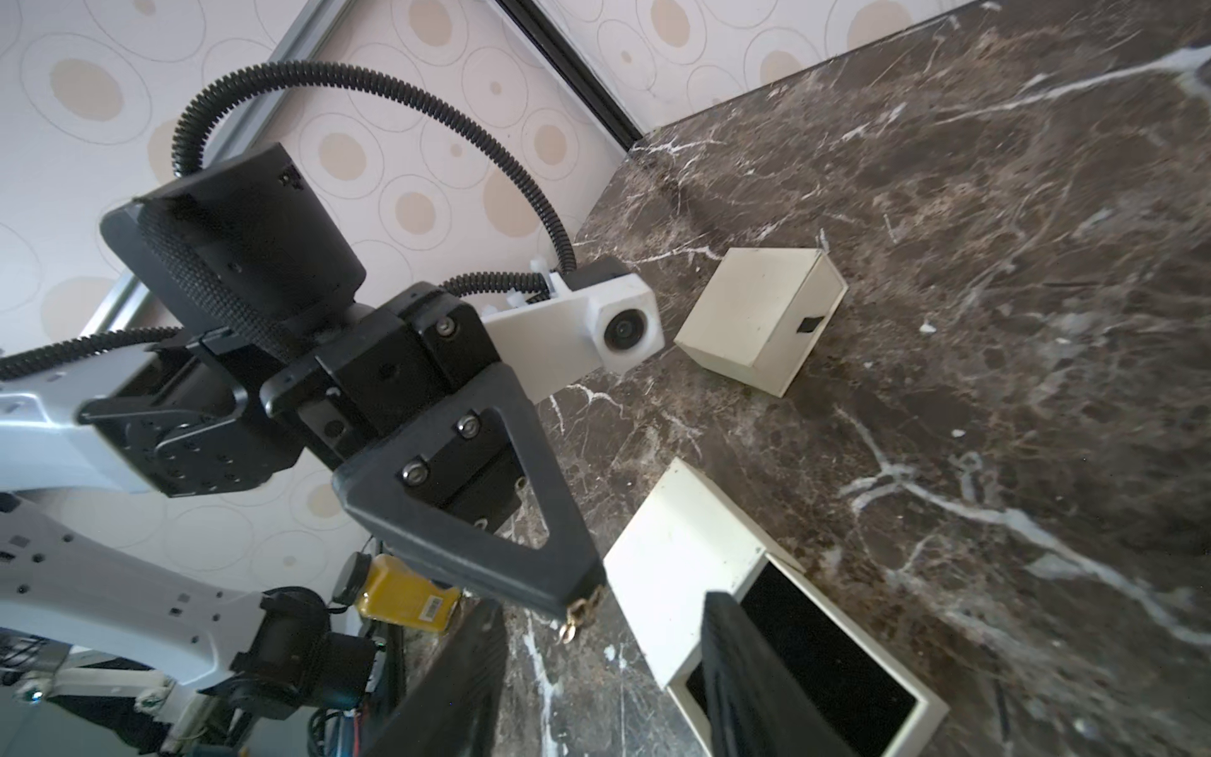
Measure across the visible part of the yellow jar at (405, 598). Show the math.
Physical size ≈ 11.0 cm
Edge pixels: (341, 571), (449, 617)
Size in the image = √((449 - 341)² + (617 - 571)²) = 117 px
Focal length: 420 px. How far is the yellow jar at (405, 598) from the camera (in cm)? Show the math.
Depth = focal length · physical size / size in the image = 420 · 11.0 / 117 = 39.5 cm
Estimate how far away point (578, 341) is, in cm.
19.0
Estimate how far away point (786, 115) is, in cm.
41.3
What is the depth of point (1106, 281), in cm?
17.7
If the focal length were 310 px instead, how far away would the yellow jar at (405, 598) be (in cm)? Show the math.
Depth = focal length · physical size / size in the image = 310 · 11.0 / 117 = 29.1 cm
